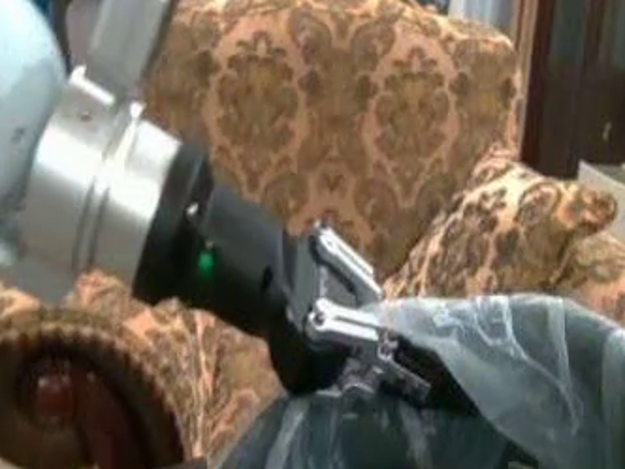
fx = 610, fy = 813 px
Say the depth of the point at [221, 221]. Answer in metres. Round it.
Looks like 0.32 metres.

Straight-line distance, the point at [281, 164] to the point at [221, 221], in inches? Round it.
My estimate is 43 inches.

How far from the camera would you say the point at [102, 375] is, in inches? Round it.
Estimated at 33 inches.

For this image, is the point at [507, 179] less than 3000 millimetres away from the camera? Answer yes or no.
Yes.

